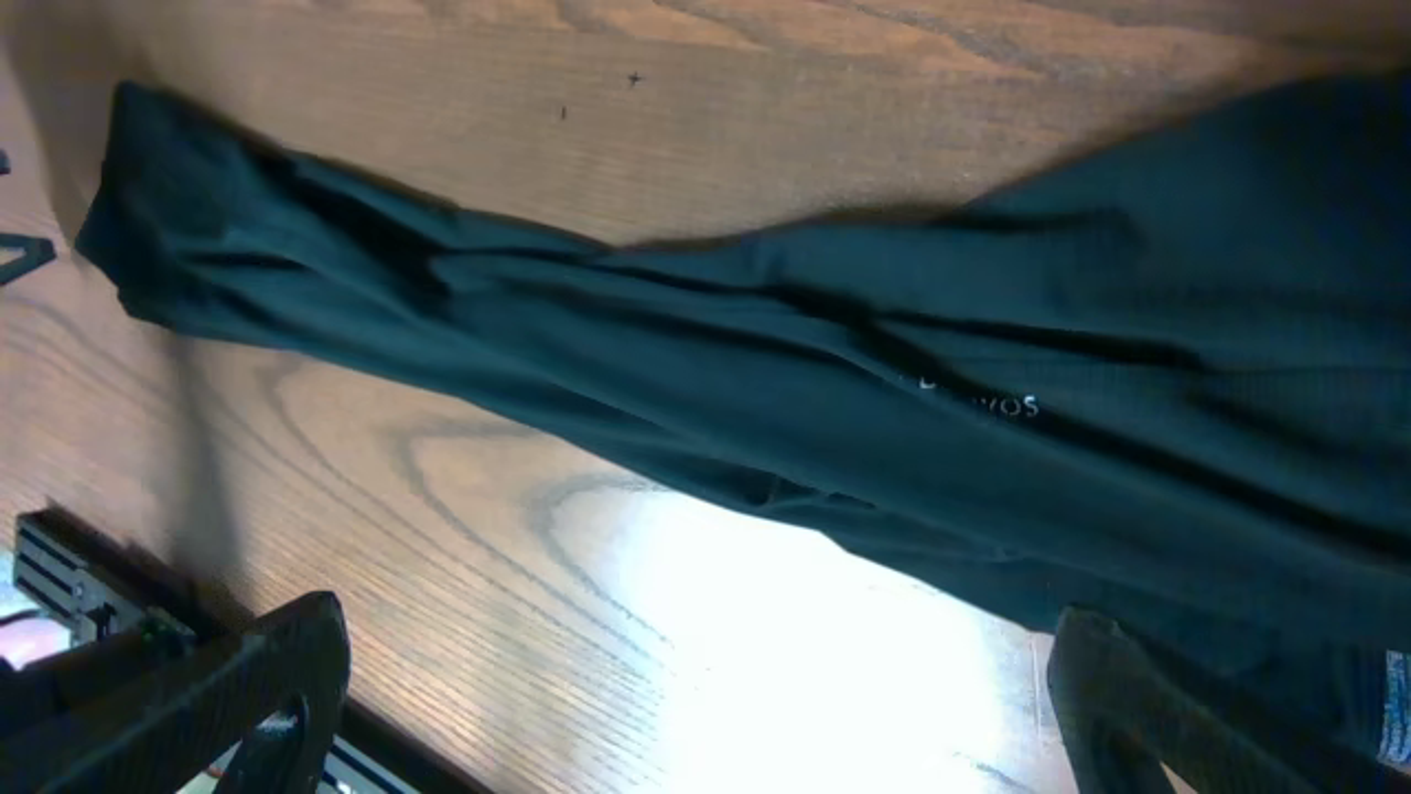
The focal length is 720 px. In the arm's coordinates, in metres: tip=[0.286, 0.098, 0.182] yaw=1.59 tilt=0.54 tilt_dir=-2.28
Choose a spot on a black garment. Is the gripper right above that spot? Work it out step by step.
Black garment: at (1061, 389)
Going straight down, the gripper lands at: (902, 461)
Error right in the image ≈ 0.050 m
Error up in the image ≈ 0.026 m
Image right, in the arm's axes = (cos(yaw), sin(yaw)) = (cos(1.59), sin(1.59)) = (-0.019, 1.000)
Image up, in the arm's axes = (-sin(yaw), cos(yaw)) = (-1.000, -0.019)
Move = error right · image right + error up · image up = 0.050 · (-0.019, 1.000) + 0.026 · (-1.000, -0.019) = (-0.027, 0.050) m
New position = tip + move = (0.286, 0.098) + (-0.027, 0.050) = (0.259, 0.148) m
Length of the move = √((-0.027)² + 0.050²) = 0.057 m
Lined up (within 0.02 m)? 0.057 ≥ 0.02, so no
